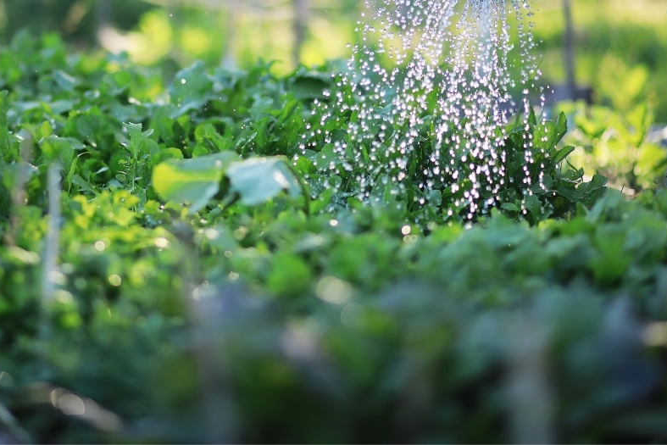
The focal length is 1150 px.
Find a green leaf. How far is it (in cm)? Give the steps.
Location: (191, 178)
Edges: (156, 190), (237, 158)
Apparent span = sqrt((237 - 156)**2 + (190 - 158)**2) = 87 px
True span ~ 11.2 cm
Depth = focal length * true span / apparent span = 1150 * 11.2 / 87 = 148.0 cm
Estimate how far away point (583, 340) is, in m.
1.143
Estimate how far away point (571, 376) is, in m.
1.129
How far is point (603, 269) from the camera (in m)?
1.328
